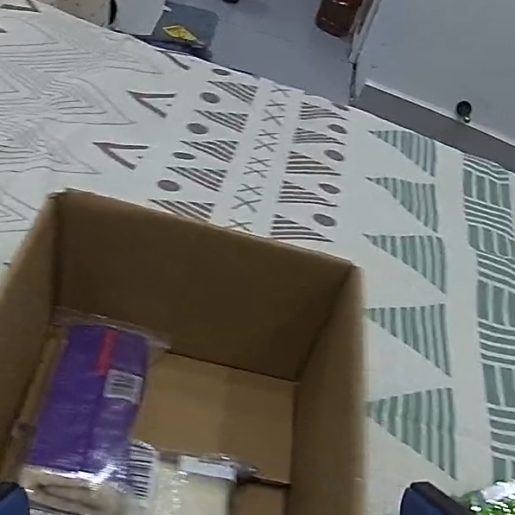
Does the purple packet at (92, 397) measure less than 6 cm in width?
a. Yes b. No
a
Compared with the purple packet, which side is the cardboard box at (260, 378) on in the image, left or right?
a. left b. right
b
